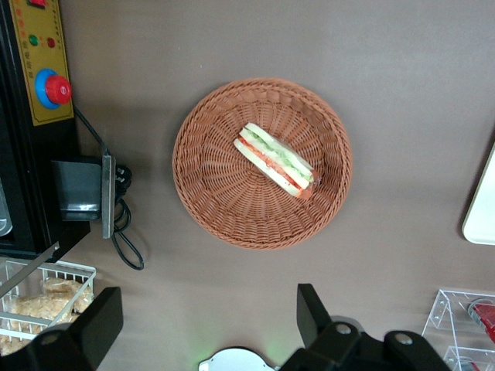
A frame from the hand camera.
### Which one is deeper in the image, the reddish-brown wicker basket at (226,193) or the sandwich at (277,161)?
reddish-brown wicker basket

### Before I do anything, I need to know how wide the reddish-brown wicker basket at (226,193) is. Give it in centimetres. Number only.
28.8

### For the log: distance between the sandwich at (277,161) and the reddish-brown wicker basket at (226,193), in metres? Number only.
0.150

